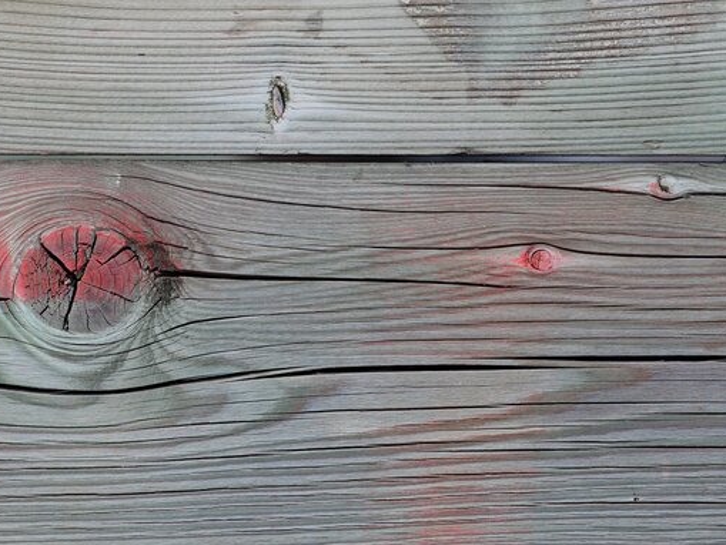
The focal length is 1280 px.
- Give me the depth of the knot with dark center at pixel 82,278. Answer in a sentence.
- The camera is separated from the knot with dark center at pixel 82,278 by 15.0 inches.
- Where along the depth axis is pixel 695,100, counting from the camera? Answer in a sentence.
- Seen from the camera, pixel 695,100 lies at a depth of 15.6 inches.
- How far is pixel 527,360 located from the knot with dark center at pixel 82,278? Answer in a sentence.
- The real-world distance between pixel 527,360 and the knot with dark center at pixel 82,278 is approximately 5.4 inches.
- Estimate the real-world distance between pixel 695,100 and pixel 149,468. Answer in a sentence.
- Measured point to point, pixel 695,100 and pixel 149,468 are 7.9 inches apart.
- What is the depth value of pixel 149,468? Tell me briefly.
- Pixel 149,468 is at a depth of 15.3 inches.
